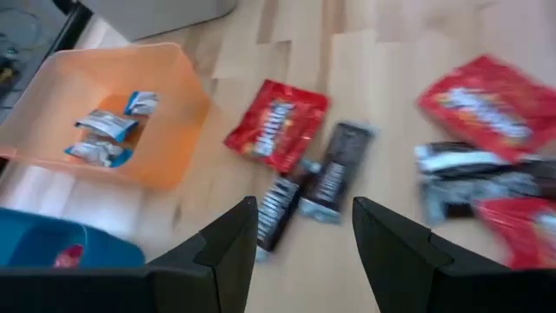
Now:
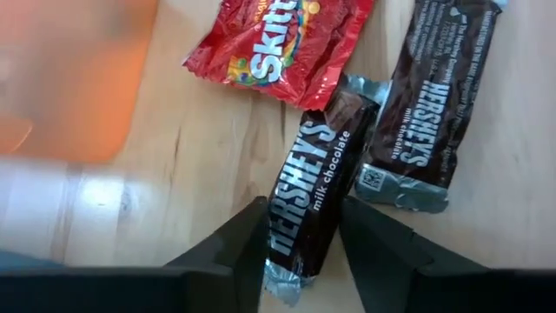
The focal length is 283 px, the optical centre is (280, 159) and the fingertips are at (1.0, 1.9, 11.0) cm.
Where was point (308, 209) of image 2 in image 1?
[274, 219]
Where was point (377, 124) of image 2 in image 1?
[311, 181]
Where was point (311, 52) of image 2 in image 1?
[285, 144]
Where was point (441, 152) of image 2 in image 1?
[338, 195]
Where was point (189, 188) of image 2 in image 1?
[216, 207]
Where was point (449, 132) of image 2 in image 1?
[342, 187]
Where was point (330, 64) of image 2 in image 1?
[294, 151]
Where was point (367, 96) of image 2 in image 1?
[308, 168]
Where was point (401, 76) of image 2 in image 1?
[324, 160]
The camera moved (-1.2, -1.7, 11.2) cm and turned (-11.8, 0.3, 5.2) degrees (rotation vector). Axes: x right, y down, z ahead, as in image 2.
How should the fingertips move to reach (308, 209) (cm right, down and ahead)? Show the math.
Same point in image 1: (274, 219)
Lens distortion: small
With the camera's turn undone = (274, 219) rotated by (11.8, -0.3, -5.2) degrees = (275, 160)
Shift in y = 160 - 209 = -49 px
Pixels from centre = 160 - 159 = 1 px
Depth = (focal length * move down - pixels from centre * move ahead) / shift = (283 * (-1.7) - 1 * 11.2) / (-49) = (-481.1 - 11.2) / (-49) = -492.3 / (-49) = 10.0 cm
Right of the camera = (x - centre x) * depth / focal length = (308 - 280) * 10.0 / 283 = 1.0 cm
Down from the camera = (y - centre y) * depth / focal length = (209 - 159) * 10.0 / 283 = 1.8 cm
Offset = (right, down, depth) - fingertips = (1.0, 1.8, 10.0) - (1.0, 1.9, 11.0) = (0.0, -0.1, -1.0) cm
If I closed now, would that point be between the fingertips? yes
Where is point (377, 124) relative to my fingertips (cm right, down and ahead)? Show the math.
Same point in image 1: (311, 181)
Lens distortion: small
With the camera's turn undone = (311, 181) rotated by (11.8, -0.3, -5.2) degrees = (309, 120)
Shift in x = 309 - 377 = -68 px
Pixels from centre = 309 - 280 = 29 px
Depth = (focal length * move right - pixels from centre * move ahead) / shift = (283 * (-1.2) - 29 * 11.2) / (-68) = (-339.6 - 324.8) / (-68) = -664.4 / (-68) = 9.8 cm
Right of the camera = (x - centre x) * depth / focal length = (377 - 280) * 9.8 / 283 = 3.4 cm
Down from the camera = (y - centre y) * depth / focal length = (124 - 159) * 9.8 / 283 = -1.2 cm
Offset = (right, down, depth) - fingertips = (3.4, -1.2, 9.8) - (1.0, 1.9, 11.0) = (2.4, -3.1, -1.2) cm
If I closed now, would that point be between the fingertips? no
